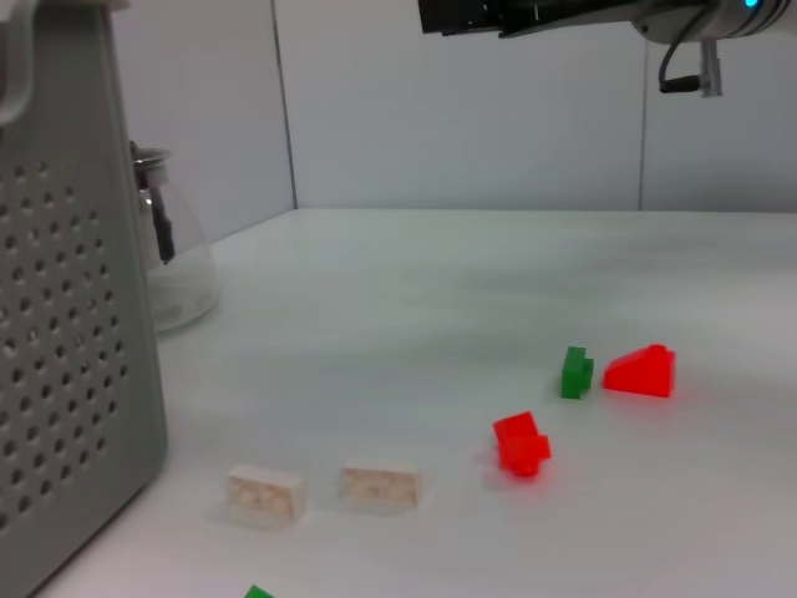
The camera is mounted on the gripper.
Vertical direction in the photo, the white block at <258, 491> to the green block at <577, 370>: up.
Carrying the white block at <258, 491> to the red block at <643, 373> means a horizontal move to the right in the frame.
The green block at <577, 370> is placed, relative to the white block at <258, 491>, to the right in this shot.
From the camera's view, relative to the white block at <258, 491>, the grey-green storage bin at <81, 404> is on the left.
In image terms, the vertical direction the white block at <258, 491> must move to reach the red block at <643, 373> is up.
